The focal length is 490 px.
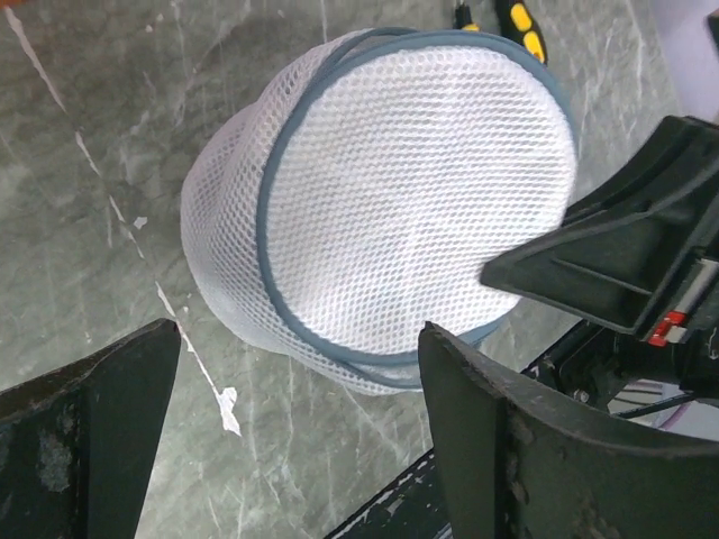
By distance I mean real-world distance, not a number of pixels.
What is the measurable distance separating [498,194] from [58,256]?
0.241 m

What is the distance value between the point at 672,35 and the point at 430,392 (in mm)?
663

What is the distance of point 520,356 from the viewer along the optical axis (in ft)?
1.473

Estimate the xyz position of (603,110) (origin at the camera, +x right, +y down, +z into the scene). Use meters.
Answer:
(0.249, -0.163, 0.519)

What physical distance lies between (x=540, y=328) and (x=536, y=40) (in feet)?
0.828

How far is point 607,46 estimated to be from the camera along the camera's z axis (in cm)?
52.4

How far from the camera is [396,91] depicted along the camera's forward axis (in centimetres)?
19.0

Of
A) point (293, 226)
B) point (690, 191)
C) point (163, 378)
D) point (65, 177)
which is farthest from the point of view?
point (65, 177)

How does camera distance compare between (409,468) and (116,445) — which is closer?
(116,445)

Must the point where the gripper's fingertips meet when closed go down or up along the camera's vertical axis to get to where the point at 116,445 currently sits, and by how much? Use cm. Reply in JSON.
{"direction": "down", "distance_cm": 1.9}

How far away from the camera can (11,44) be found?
25.4cm

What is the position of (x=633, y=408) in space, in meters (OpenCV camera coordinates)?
(0.273, 0.140, 0.508)

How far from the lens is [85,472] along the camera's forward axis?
0.278 ft

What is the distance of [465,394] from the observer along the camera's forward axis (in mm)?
104

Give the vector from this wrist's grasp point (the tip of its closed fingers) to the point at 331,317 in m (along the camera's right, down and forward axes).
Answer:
(0.007, 0.002, 0.063)

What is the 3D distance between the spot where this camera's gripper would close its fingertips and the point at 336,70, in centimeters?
9.8

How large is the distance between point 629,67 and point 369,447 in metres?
0.482

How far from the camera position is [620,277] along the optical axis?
251mm

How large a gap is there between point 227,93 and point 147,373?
249 millimetres

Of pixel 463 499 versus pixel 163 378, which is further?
pixel 163 378

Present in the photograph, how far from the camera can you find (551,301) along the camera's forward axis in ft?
0.856

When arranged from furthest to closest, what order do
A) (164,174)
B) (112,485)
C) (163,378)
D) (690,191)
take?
(164,174) → (690,191) → (163,378) → (112,485)

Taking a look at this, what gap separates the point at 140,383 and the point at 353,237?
0.117 m

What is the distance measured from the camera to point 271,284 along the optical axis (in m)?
0.195

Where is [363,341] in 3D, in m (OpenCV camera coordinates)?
(0.001, 0.033, 0.221)

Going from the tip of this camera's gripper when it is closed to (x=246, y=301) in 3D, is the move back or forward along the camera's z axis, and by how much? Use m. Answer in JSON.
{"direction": "forward", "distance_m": 0.055}

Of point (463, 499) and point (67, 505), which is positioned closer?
point (67, 505)
